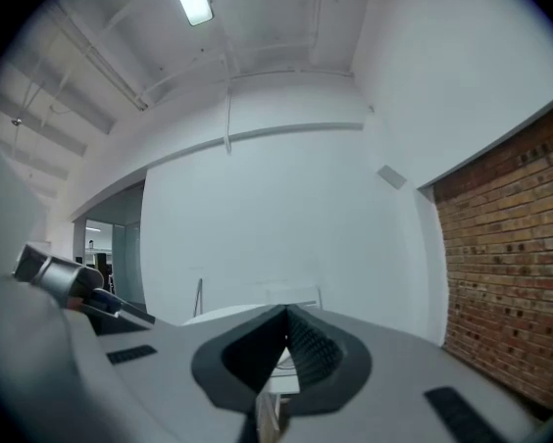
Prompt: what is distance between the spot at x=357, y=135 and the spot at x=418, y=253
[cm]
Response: 110.5

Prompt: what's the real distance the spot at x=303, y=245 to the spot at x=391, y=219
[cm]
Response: 72.1

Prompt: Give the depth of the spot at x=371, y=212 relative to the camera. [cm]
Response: 97.8

